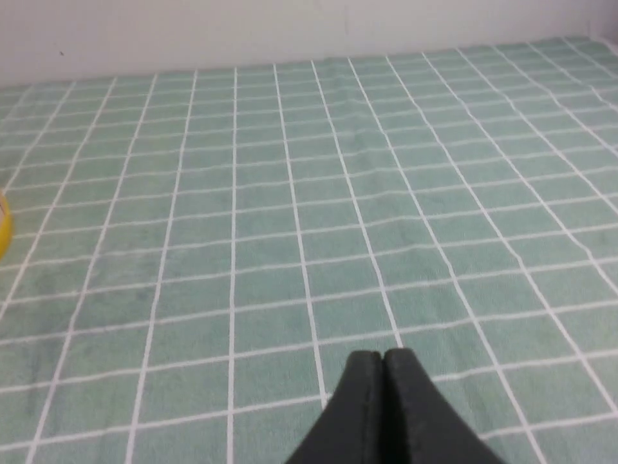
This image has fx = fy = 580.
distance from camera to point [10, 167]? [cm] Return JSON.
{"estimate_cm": 56.2}
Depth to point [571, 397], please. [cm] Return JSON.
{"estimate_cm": 29.1}
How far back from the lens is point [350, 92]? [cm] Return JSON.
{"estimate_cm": 66.2}
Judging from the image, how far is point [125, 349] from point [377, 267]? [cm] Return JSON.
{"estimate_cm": 16.6}
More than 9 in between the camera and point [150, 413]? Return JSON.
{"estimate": true}
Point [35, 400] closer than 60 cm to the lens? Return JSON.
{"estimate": true}
